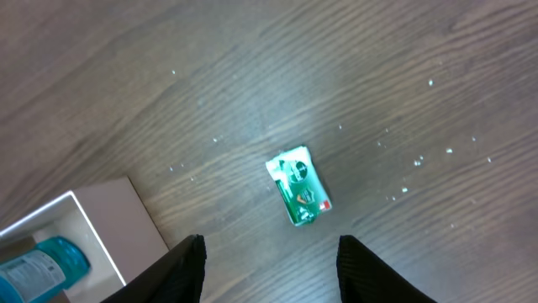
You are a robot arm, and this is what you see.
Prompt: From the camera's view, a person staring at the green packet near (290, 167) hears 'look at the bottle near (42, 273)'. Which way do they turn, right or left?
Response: left

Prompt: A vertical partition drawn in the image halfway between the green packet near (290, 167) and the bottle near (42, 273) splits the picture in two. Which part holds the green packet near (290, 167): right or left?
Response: right

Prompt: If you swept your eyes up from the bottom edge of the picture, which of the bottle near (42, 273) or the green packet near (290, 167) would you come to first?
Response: the bottle

